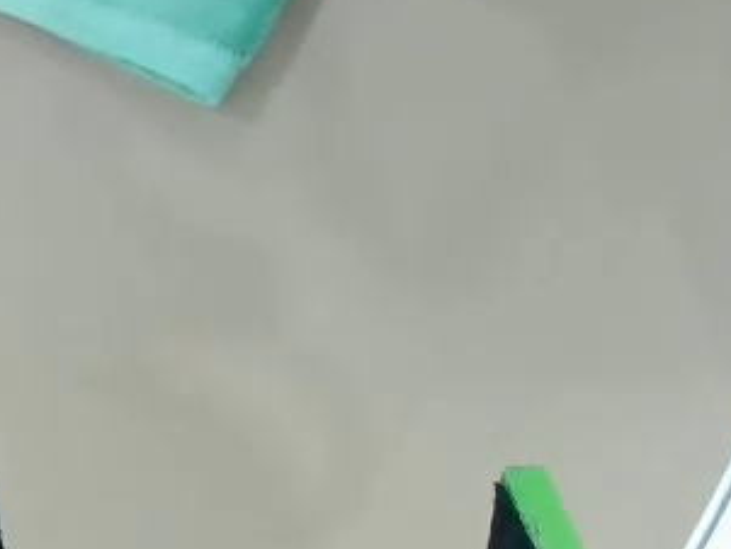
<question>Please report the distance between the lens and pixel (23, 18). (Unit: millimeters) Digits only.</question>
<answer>339</answer>
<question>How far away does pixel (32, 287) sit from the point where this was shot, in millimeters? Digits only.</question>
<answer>339</answer>
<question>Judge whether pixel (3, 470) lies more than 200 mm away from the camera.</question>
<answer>yes</answer>
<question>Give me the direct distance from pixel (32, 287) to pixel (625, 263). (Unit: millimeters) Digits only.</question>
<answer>242</answer>
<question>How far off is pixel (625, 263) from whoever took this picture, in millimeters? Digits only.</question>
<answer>354</answer>
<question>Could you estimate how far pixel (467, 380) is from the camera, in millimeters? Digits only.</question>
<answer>349</answer>
